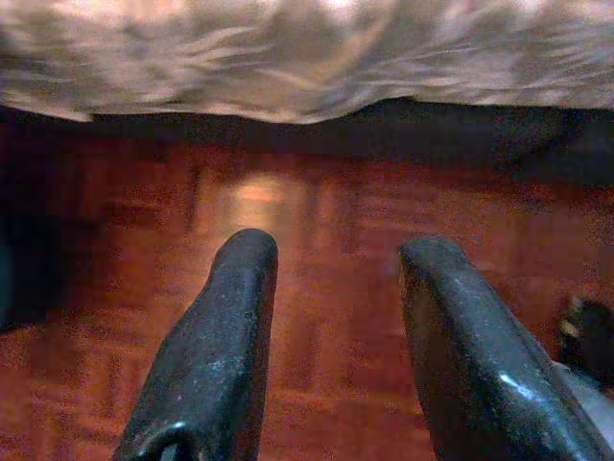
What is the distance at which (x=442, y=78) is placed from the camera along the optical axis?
0.35 meters

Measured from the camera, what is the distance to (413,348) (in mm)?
90

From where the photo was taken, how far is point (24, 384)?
831 mm

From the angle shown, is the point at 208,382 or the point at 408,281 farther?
the point at 408,281

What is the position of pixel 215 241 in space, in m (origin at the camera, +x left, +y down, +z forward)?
(0.191, 0.025, 0.777)

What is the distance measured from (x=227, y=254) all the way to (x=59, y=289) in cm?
91.5

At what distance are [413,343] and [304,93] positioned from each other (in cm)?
34.1

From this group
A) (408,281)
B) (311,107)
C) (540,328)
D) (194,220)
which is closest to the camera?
(408,281)

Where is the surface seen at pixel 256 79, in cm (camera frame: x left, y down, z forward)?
(5.2, -14.6, 37.6)

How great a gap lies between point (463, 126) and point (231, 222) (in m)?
0.49

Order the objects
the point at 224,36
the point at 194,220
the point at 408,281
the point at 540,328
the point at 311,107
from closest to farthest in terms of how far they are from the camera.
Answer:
the point at 408,281, the point at 224,36, the point at 311,107, the point at 540,328, the point at 194,220

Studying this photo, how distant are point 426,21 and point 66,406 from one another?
963 millimetres

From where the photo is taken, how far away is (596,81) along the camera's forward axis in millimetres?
320

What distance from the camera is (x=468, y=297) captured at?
6.8 cm

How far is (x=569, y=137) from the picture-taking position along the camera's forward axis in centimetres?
42.2

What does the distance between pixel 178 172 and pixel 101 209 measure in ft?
0.63

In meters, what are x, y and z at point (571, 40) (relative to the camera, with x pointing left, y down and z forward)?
(-0.194, -0.140, 0.284)

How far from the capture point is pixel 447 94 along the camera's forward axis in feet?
1.25

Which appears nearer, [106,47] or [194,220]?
[106,47]

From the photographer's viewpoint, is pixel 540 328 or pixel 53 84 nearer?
pixel 53 84

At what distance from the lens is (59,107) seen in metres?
0.48

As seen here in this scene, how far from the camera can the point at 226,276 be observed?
0.07 metres

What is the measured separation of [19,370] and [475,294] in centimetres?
105.5
